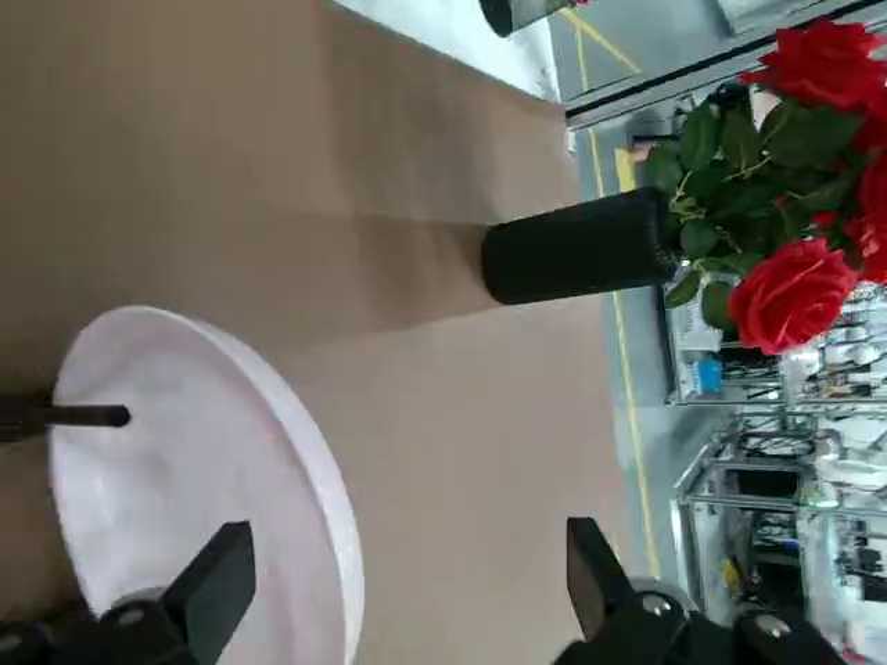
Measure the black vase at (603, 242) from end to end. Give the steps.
Physical span ≈ 20.1 cm
Opposite edges: (481, 260), (678, 232)
Span in the image = √((678 − 481)² + (260 − 232)²) = 199 px
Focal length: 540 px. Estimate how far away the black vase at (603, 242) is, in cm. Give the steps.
Distance from the camera = focal length × physical span / span in the image = 540 × 20.1 / 199 = 54.5 cm
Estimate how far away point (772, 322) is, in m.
0.408
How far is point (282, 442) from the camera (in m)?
0.177
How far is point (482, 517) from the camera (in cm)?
55.1
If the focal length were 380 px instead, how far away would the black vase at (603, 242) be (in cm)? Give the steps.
Distance from the camera = focal length × physical span / span in the image = 380 × 20.1 / 199 = 38.4 cm
